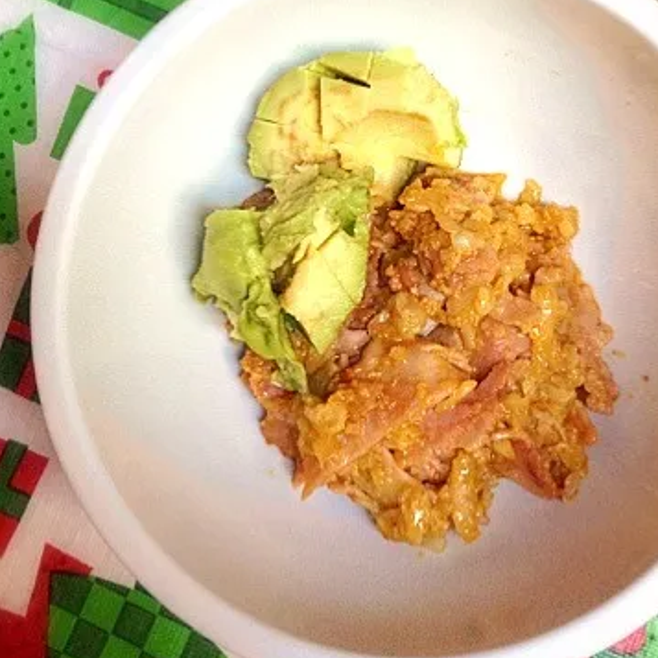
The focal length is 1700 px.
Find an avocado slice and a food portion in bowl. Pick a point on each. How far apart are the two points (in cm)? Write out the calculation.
Avocado slice: pixel (358, 118), depth ≈ 37.2 cm
Food portion in bowl: pixel (402, 303), depth ≈ 37.3 cm
Offset across the image ≈ 4.2 cm
Depth offset = 37.3 - 37.2 = 0.1 cm
Straight-line distance = sqrt(offset across the image^2 + depth offset^2) = sqrt(4.2^2 + 0.1^2) = 4.2 cm
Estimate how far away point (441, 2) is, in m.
0.38
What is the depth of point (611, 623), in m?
0.35
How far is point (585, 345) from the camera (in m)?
0.39
